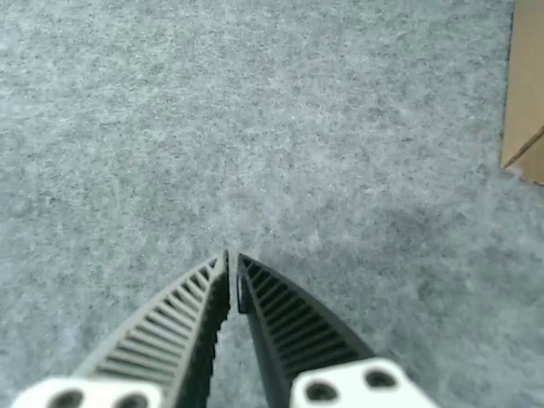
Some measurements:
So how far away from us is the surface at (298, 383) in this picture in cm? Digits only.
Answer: 7.1
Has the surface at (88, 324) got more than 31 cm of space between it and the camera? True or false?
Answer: false
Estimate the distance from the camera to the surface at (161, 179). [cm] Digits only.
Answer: 18.0
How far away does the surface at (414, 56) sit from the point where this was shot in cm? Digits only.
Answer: 21.3
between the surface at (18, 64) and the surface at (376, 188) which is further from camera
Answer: surface at (18, 64)
